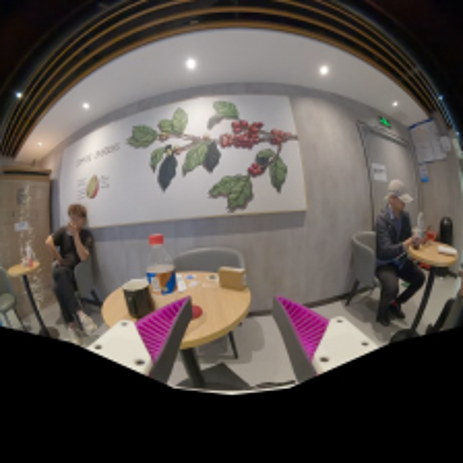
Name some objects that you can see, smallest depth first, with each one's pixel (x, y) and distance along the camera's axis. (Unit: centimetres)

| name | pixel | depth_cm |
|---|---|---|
| plastic bottle with red cap | [162, 271] | 33.6 |
| red round object | [156, 238] | 34.6 |
| black cup | [137, 292] | 42.7 |
| red round object | [197, 311] | 48.9 |
| round wooden table | [224, 311] | 49.4 |
| brown box | [230, 278] | 65.4 |
| gray chair | [197, 259] | 147.1 |
| coffee plant wall picture | [242, 153] | 149.1 |
| gray chair | [364, 242] | 150.7 |

